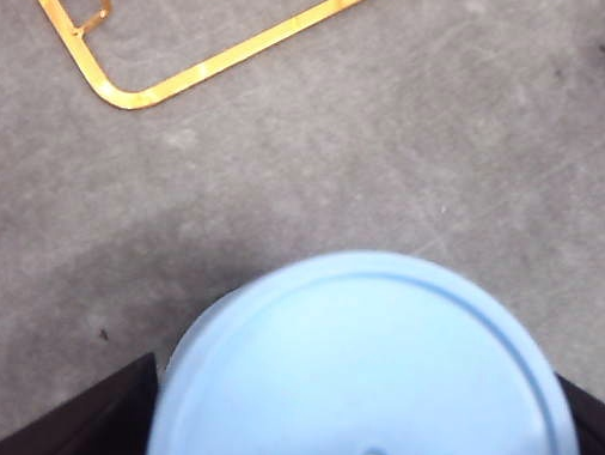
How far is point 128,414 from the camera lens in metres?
0.10

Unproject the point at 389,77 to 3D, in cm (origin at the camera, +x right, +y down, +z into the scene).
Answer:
(3.3, -5.7, 20.5)

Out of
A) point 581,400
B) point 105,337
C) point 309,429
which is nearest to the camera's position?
point 309,429

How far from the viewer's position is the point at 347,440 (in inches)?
3.01

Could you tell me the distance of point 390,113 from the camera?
20.1cm

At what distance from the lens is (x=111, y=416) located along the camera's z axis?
0.320 feet

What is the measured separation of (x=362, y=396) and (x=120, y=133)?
0.472 feet

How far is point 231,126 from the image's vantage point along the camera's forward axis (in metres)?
0.19

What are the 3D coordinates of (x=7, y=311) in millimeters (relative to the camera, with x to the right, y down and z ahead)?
(-90, 26, 173)

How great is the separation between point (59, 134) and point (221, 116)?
5.4 cm

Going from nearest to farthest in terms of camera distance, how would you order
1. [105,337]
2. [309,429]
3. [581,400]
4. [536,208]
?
1. [309,429]
2. [581,400]
3. [105,337]
4. [536,208]

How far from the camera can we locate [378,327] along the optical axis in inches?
3.14

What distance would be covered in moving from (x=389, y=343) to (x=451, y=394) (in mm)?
12

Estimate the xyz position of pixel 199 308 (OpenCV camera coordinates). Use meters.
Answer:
(-0.033, 0.026, 0.178)

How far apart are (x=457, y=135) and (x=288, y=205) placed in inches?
2.73

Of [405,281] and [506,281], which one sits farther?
[506,281]

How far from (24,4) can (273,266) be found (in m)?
0.13

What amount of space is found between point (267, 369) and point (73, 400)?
0.153ft

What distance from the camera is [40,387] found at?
0.17 m

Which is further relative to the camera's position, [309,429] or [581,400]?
[581,400]

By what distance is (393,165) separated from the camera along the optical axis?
0.20m

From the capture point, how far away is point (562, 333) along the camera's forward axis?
187mm

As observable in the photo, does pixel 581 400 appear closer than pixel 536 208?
Yes
